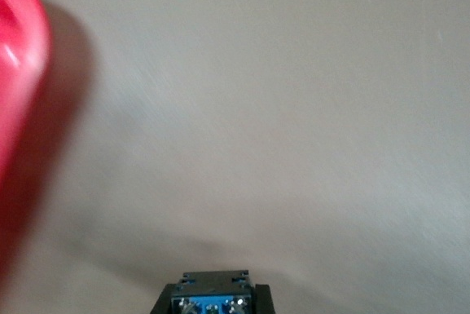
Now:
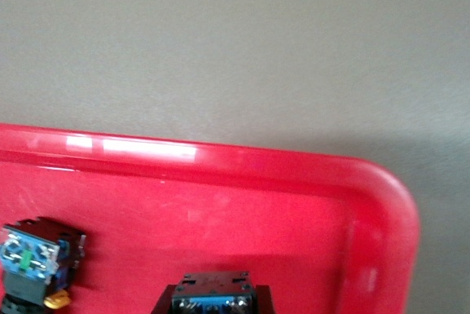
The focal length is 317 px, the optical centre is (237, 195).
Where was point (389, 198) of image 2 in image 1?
[23, 11]
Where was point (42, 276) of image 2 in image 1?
out of view
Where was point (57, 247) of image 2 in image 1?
out of view
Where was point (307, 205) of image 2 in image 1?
[0, 30]
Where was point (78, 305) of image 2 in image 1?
out of view
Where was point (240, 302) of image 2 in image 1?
moved
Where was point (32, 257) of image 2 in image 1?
out of view
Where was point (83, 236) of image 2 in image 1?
out of view
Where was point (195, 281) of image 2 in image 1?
moved
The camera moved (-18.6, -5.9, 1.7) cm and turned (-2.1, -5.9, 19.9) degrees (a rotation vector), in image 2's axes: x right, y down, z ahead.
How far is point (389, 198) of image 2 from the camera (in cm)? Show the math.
In image 1: (23, 11)
Lens distortion: small
Corrected for the turn = (23, 11) rotated by (2.1, 5.9, -19.9) degrees = (16, 84)
Shift in x = 16 - 389 = -373 px
Pixels from centre = 16 - 237 = -221 px
Depth = (focal length · move right - pixels from centre · move ahead) / shift = (317 · (-18.6) - (-221) · 1.7) / (-373) = (-5896.2 - (-375.7)) / (-373) = -5520.5 / (-373) = 14.8 cm
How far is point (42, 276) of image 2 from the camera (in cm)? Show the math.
In image 1: out of view, so can't triangulate
Depth ≈ 17.3 cm
